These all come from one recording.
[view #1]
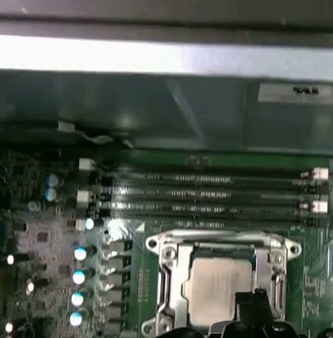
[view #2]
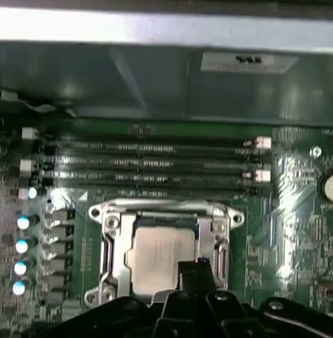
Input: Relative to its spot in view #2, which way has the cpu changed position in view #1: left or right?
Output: Right
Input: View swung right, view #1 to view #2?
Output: Yes
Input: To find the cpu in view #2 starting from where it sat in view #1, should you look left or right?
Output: Left
